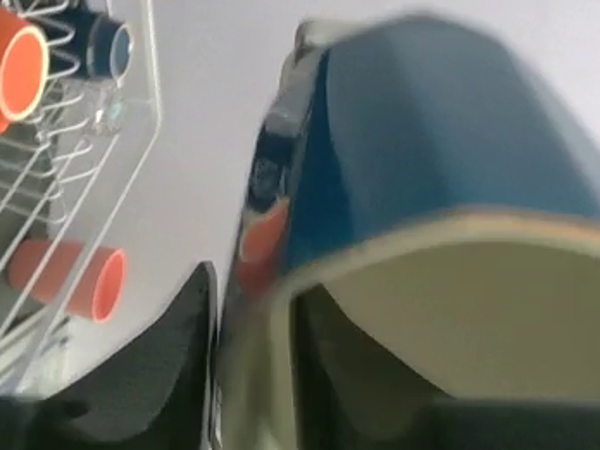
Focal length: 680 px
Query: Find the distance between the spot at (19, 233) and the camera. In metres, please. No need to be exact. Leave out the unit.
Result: 0.66
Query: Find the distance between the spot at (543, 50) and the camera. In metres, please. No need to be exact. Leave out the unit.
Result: 0.70
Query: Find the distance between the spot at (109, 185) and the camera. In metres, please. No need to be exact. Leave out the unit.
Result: 0.81
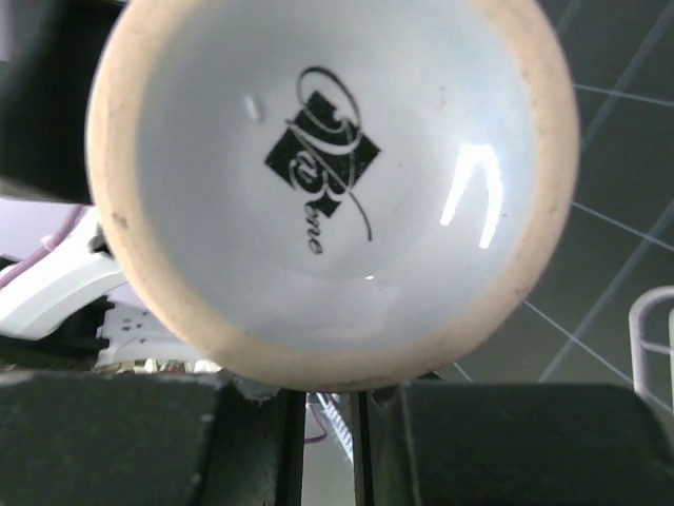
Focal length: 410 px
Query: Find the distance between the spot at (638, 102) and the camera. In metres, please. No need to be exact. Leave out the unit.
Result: 0.38
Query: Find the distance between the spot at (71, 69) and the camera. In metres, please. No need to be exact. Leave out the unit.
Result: 0.13
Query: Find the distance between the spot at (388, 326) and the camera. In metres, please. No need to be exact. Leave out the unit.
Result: 0.06
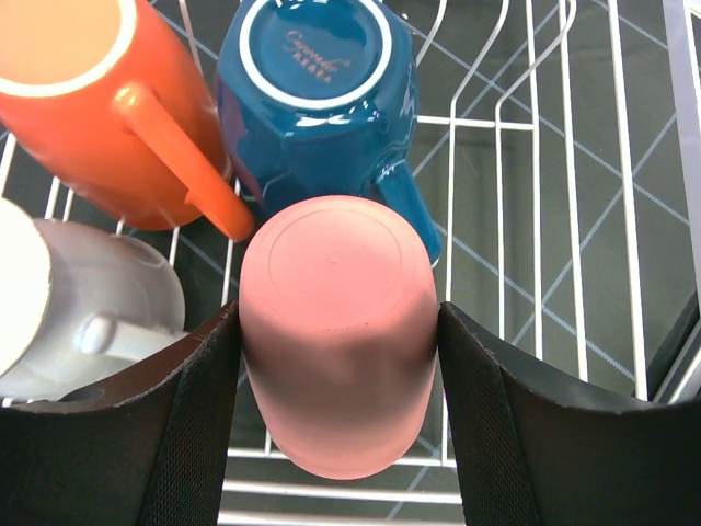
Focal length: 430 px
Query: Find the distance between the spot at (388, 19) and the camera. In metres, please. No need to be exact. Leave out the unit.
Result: 0.14
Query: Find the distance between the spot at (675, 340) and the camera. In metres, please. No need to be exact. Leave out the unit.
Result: 0.25
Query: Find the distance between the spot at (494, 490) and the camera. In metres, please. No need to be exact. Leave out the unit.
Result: 0.09
